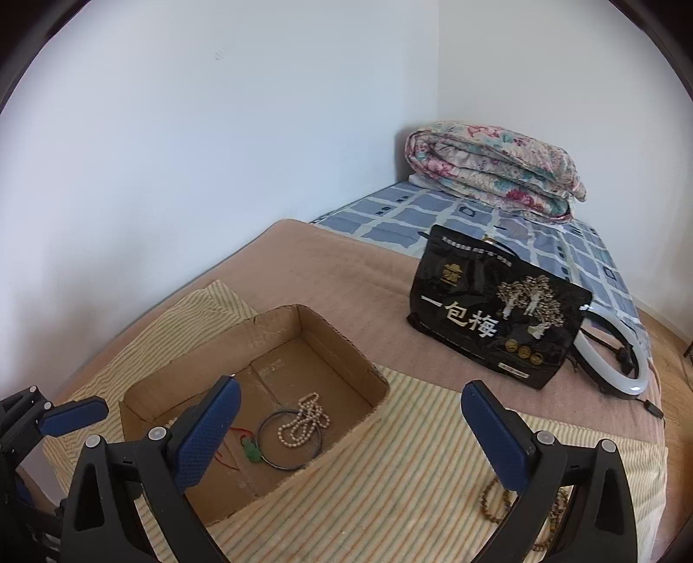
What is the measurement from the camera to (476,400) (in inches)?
3.60

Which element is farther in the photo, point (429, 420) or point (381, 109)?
point (381, 109)

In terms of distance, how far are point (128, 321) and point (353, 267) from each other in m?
0.454

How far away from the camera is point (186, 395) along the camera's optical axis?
0.871 feet

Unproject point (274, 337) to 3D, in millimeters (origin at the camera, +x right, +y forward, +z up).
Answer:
(-95, 330, -46)

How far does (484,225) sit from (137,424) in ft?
2.995

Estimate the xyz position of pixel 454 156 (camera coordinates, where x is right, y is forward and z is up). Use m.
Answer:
(0.405, 0.854, 0.554)

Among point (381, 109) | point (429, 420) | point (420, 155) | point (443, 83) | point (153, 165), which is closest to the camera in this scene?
point (429, 420)

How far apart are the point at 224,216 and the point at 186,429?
51.6cm

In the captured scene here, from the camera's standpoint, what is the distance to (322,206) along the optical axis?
0.744 meters

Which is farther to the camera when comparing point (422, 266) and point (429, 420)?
point (422, 266)

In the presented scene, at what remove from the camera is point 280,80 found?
0.423 metres

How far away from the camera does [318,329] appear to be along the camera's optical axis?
0.317 metres

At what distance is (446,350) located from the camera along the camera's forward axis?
35.0cm

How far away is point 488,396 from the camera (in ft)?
0.290

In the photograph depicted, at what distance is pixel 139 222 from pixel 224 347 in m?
0.287

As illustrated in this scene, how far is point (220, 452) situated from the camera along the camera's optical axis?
0.227 m
